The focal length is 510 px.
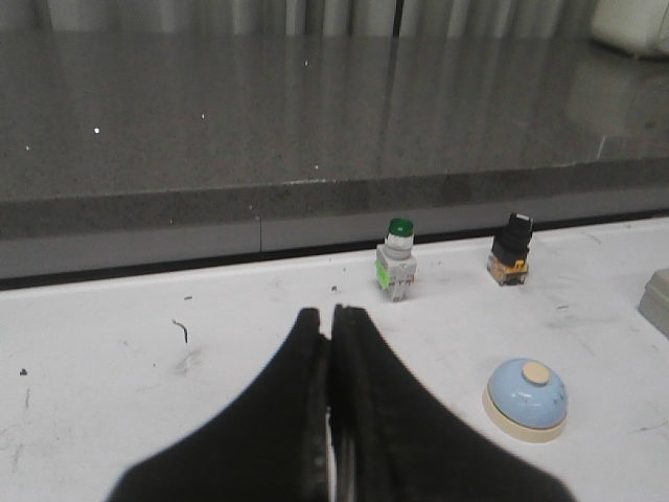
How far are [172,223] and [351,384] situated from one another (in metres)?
0.448

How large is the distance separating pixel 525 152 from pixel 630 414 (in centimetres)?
31.7

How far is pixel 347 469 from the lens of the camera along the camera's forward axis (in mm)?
85

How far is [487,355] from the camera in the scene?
462 mm

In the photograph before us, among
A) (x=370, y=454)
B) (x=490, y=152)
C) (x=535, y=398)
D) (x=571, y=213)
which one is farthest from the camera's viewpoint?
(x=571, y=213)

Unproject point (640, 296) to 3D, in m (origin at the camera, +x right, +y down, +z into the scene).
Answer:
(0.323, 0.073, 0.548)

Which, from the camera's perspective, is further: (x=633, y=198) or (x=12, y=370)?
(x=633, y=198)

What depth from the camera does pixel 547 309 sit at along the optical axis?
52.1 cm

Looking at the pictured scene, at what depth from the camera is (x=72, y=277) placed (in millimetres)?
514

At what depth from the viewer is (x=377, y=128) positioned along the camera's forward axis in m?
0.657

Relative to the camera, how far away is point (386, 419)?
0.073 metres

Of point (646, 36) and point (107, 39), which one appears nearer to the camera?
point (107, 39)

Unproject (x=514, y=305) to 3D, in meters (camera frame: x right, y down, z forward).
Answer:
(0.182, 0.079, 0.523)

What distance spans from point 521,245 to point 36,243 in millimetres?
471

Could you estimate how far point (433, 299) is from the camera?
523mm

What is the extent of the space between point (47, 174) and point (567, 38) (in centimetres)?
118.2

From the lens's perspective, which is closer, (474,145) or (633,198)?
(474,145)

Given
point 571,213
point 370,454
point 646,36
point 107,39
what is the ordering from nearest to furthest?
point 370,454 → point 571,213 → point 107,39 → point 646,36

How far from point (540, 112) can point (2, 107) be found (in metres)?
0.715

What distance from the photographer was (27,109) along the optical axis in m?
0.628

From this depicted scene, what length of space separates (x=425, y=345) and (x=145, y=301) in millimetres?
267

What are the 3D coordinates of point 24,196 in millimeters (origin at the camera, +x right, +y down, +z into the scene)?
(-275, -28, 458)

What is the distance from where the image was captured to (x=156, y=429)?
0.376 m
